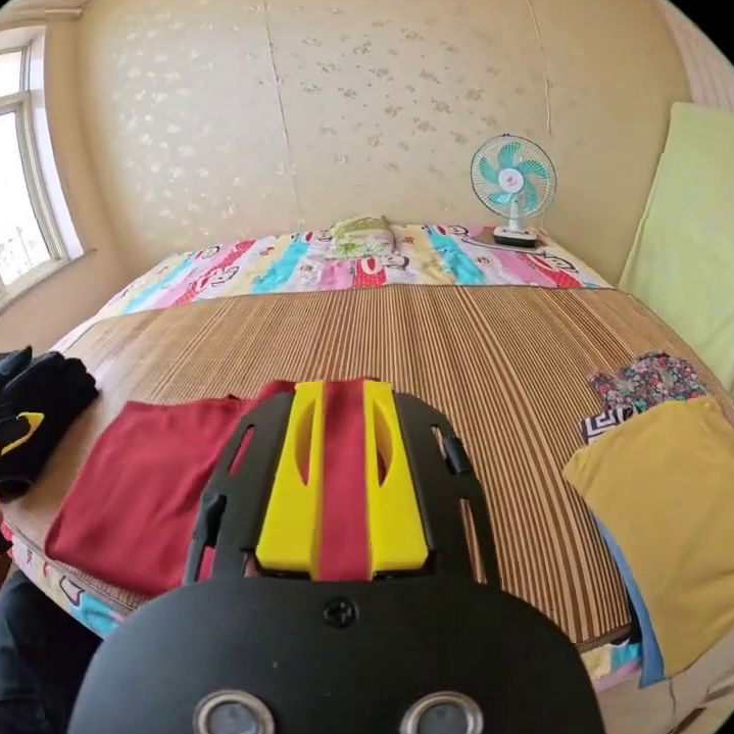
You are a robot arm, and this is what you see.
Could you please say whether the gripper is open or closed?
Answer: The gripper is open, with a gap between its yellow fingers.
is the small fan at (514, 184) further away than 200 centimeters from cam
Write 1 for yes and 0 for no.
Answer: 0
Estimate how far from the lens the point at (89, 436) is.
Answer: 37.5 centimeters
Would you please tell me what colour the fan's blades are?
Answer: The fan's blades are turquoise.
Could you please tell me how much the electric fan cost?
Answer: I'm sorry, but the fan's price can't be told from the photo.
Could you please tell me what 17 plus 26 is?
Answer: It is 43.
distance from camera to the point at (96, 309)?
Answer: 121.3 centimeters
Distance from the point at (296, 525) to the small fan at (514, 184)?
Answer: 133.0 centimeters
